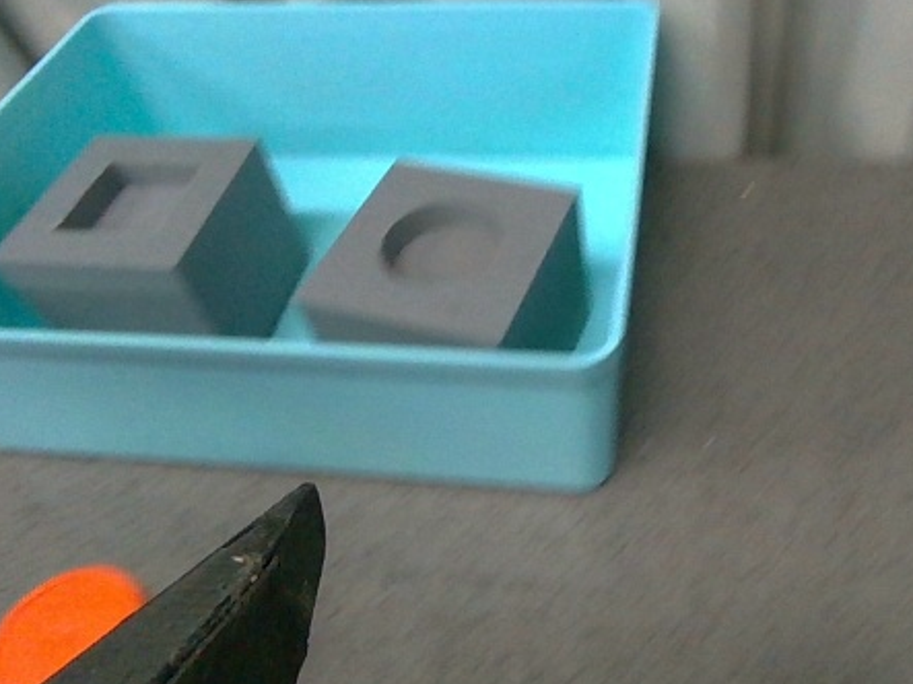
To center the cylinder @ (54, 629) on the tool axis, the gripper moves 16 centimeters left and 13 centimeters down.
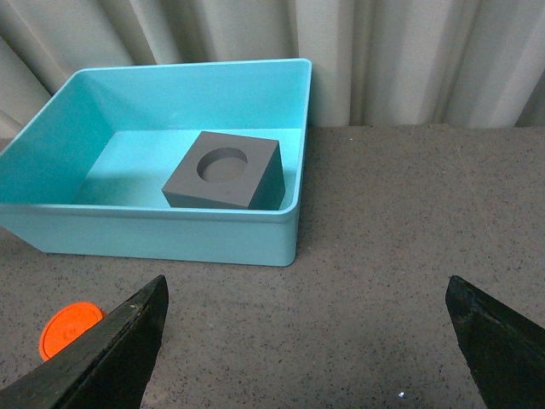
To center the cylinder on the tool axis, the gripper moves 15 centimeters left and 13 centimeters down.
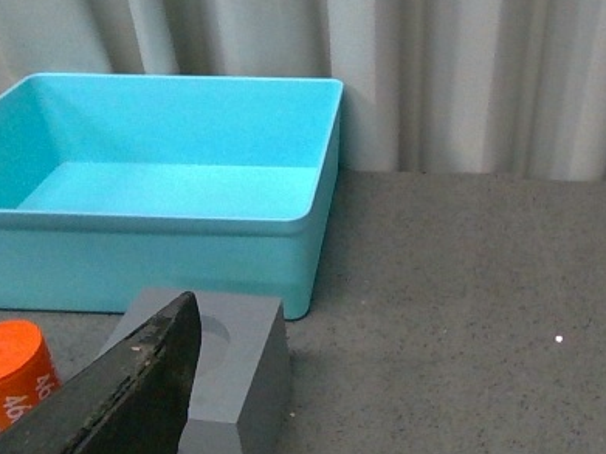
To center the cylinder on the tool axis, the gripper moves 21 centimeters left and 18 centimeters down.
